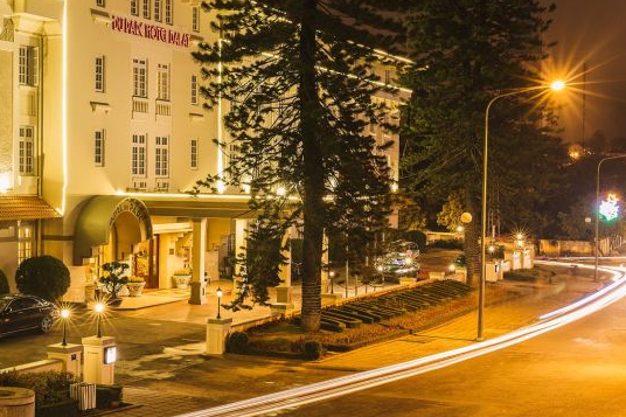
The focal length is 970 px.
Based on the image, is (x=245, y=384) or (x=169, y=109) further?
(x=169, y=109)

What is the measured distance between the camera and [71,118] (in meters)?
37.6

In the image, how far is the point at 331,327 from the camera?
1332 inches

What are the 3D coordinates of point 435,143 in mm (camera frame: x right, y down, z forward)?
(6273, -3369, 50463)

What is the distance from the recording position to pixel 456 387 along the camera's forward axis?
24753mm

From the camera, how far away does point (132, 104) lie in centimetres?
4141

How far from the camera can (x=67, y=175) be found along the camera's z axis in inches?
1468

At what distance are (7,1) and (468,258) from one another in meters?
29.3

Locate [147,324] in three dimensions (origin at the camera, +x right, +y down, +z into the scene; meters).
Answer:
(-5.95, 4.16, 34.44)

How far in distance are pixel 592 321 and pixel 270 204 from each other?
15765 millimetres

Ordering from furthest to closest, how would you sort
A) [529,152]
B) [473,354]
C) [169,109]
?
[529,152]
[169,109]
[473,354]

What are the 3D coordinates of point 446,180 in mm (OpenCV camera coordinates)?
(7005, -1466, 51412)

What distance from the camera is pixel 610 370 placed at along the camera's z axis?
27.8 meters

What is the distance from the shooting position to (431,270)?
63.8 metres

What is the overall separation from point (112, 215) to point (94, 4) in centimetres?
868

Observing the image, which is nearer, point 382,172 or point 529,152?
point 382,172

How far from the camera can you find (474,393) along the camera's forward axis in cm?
2394

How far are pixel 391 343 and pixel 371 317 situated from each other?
3979 millimetres

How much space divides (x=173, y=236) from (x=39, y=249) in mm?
8854

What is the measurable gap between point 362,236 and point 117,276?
10.8 m

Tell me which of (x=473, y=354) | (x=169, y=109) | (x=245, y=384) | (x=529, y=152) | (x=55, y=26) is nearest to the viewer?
(x=245, y=384)

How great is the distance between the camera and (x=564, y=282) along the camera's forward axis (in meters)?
60.2

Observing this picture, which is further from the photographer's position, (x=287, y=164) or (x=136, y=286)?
(x=136, y=286)
